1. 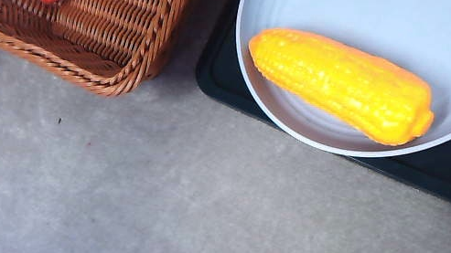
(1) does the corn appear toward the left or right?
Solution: Right.
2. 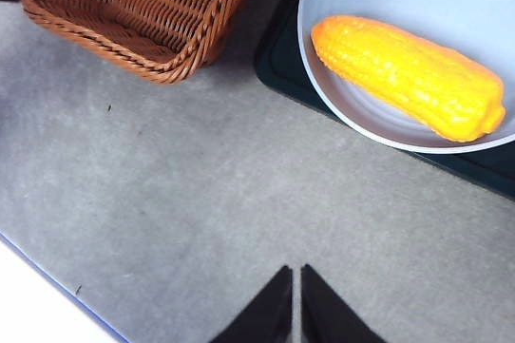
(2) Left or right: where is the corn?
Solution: Right.
